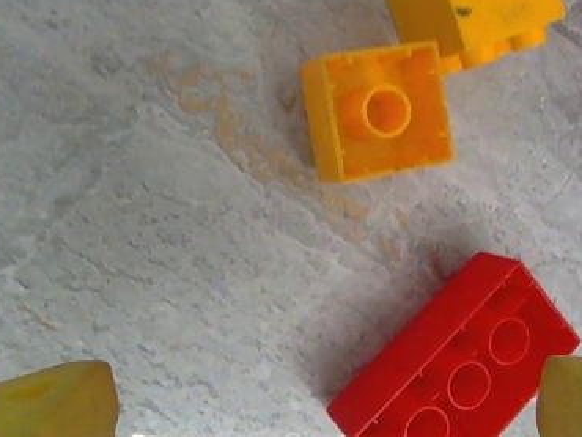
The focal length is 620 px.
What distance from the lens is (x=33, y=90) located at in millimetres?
149

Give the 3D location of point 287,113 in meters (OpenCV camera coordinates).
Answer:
(-0.001, -0.029, 0.166)

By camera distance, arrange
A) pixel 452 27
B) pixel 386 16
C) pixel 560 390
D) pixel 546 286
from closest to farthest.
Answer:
pixel 560 390 → pixel 452 27 → pixel 386 16 → pixel 546 286

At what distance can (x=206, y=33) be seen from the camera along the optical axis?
0.520 feet

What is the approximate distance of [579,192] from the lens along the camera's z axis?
7.61 inches

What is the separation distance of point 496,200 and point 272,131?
7.2 cm

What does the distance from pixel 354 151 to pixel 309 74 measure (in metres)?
0.023

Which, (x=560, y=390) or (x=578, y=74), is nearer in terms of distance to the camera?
(x=560, y=390)

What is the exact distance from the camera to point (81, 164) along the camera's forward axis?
0.154 meters

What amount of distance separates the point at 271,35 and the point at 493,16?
0.189 ft

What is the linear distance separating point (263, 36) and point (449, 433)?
0.379 ft

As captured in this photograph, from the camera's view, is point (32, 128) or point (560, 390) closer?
point (560, 390)

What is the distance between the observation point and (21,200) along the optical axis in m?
0.151

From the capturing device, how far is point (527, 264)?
0.625 feet

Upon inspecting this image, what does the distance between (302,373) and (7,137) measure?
98 mm

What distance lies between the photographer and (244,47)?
162 millimetres

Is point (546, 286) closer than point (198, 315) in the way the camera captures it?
No

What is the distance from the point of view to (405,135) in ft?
0.509

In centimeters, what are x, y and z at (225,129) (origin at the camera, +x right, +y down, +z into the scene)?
(-1.7, -2.4, 16.2)

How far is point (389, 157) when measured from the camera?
0.153 meters

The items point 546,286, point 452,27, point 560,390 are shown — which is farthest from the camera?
point 546,286

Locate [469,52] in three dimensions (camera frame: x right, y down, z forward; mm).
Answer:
(45, -42, 150)

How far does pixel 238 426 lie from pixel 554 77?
140 millimetres
